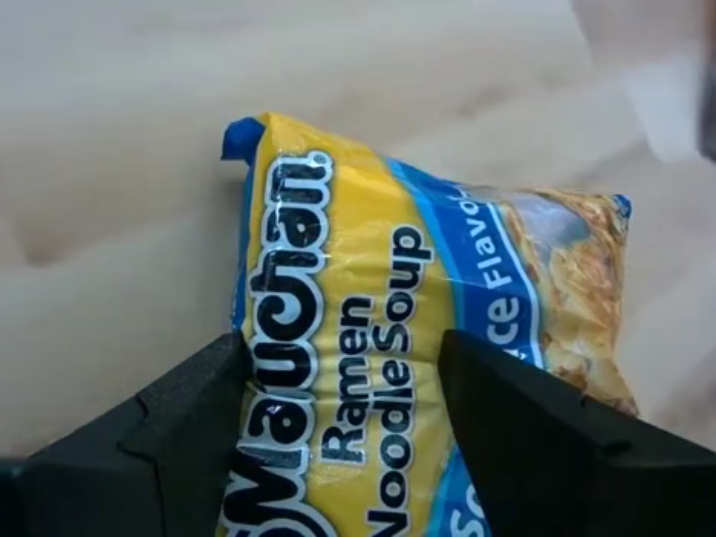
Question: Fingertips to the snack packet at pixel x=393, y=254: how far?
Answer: 25mm

